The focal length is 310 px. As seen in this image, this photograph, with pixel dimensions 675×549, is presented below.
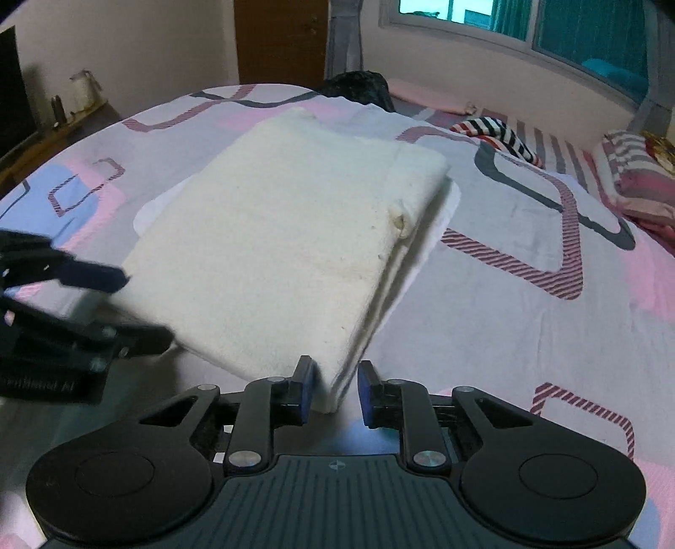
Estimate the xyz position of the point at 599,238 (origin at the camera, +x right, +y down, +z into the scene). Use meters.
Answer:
(0.288, -0.059, 0.255)

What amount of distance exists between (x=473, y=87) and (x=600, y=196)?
969 mm

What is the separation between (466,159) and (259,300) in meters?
0.30

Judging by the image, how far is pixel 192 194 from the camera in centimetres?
21.4

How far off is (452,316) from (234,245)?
0.14m

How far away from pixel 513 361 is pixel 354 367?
0.10 metres

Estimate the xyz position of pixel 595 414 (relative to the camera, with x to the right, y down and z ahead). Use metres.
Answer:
(0.166, 0.079, 0.141)

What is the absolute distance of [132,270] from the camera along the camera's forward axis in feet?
0.58

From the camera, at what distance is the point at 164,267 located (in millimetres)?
178

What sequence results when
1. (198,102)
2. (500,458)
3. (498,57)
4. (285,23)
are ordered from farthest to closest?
(285,23)
(498,57)
(198,102)
(500,458)

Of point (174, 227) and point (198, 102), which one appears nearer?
point (174, 227)

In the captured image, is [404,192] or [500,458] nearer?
[500,458]

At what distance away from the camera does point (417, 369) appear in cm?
16.4

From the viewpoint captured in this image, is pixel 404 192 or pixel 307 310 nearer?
pixel 307 310

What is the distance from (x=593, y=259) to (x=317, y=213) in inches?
10.45

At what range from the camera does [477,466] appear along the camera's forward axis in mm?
52

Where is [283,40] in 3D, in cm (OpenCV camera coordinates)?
(-38.4, -175.3, 166.3)

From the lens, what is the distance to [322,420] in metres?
0.14

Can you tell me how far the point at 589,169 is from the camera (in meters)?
1.07

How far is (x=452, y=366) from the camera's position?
16.6cm

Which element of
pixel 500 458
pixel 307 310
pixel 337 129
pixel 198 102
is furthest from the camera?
pixel 198 102

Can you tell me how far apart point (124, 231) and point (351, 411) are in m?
0.24

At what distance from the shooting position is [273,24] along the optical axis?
1.59 m
